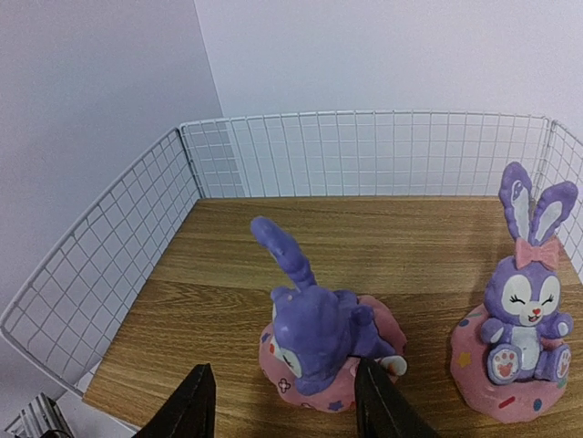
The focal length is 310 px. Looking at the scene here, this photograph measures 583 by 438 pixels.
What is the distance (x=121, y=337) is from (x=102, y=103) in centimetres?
49.5

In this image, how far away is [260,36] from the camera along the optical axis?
0.55 m

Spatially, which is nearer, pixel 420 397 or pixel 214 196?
pixel 420 397

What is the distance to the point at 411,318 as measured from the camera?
0.15m

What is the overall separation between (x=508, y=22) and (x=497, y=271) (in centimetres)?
48.4

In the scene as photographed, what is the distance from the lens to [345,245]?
0.652 feet

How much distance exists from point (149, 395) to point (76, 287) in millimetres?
549

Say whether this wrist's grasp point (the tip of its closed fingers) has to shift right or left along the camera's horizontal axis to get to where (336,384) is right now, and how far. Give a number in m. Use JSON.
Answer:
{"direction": "right", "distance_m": 0.020}

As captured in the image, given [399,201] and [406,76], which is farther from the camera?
[406,76]

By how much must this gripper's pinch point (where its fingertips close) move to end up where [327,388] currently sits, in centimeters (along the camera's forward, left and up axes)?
(1.0, -1.6, -1.0)

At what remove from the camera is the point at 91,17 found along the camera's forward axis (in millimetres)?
405

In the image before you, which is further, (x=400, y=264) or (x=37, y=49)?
(x=37, y=49)

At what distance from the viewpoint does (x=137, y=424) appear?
0.391 feet

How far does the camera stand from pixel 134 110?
54.5 cm

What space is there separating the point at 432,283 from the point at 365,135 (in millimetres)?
400

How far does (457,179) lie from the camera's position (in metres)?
0.45

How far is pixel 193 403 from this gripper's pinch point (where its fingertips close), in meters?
0.03

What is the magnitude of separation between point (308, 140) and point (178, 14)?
0.39 metres

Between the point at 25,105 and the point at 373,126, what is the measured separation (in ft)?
1.94

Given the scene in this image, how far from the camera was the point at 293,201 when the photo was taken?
24.7cm

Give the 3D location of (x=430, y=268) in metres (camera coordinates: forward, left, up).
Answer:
(0.170, -0.086, -0.029)

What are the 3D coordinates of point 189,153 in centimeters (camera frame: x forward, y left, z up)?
(25.3, 8.1, 5.5)

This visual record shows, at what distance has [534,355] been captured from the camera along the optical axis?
0.298ft

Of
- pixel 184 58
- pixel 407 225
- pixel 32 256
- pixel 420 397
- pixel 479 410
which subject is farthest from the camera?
pixel 184 58

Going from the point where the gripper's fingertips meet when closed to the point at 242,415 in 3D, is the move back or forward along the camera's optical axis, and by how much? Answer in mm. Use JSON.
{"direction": "forward", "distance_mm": 29}

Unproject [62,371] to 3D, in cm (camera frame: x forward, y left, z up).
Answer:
(54.3, 51.9, -35.5)

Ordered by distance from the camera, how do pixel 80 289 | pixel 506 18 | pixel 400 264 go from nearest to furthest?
1. pixel 400 264
2. pixel 506 18
3. pixel 80 289
